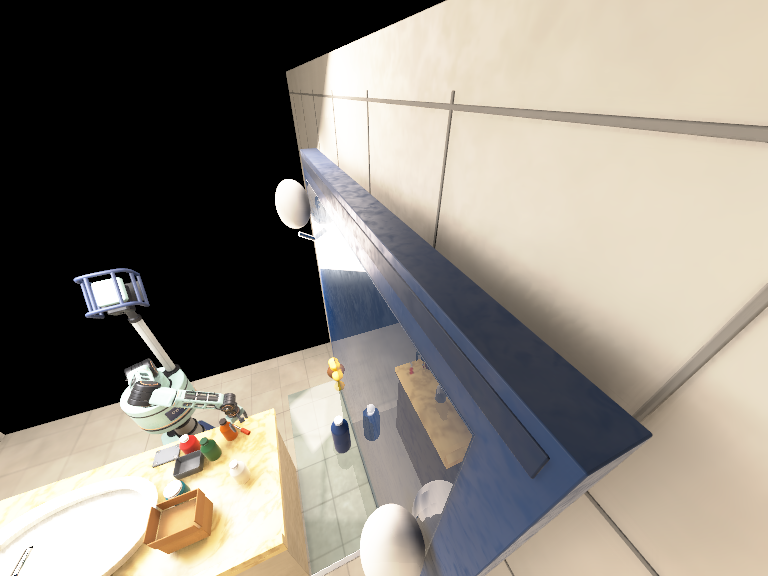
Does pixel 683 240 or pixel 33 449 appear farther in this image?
pixel 33 449

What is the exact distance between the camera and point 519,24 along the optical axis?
0.284 m

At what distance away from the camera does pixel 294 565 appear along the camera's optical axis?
1.579m

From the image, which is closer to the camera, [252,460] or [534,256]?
[534,256]

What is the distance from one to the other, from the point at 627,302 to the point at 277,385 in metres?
3.278

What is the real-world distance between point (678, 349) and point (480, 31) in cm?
39.7

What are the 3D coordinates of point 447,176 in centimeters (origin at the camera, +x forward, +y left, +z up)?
(45.5, -10.6, 18.7)

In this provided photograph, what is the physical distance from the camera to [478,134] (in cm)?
37.0

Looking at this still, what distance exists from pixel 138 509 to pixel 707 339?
7.331 ft

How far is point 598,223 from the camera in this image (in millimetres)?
256

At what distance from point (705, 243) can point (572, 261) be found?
3.87 inches

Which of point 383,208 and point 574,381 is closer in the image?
point 574,381

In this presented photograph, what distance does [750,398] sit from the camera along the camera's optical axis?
19.0cm

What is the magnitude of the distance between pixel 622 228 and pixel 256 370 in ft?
11.604

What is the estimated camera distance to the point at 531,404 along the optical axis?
0.705ft

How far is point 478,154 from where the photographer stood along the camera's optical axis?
1.242 ft

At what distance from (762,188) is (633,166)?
73 millimetres

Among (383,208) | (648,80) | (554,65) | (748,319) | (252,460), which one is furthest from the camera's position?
(252,460)

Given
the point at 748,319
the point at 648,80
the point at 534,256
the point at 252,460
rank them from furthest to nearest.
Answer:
the point at 252,460 → the point at 534,256 → the point at 648,80 → the point at 748,319

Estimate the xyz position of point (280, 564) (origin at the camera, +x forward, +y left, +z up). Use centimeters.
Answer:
(147.8, 56.3, -150.3)

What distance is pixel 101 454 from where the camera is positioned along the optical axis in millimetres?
2439

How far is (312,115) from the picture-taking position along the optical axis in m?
1.381

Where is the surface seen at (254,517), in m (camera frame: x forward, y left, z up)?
(1.395, 0.665, -1.178)
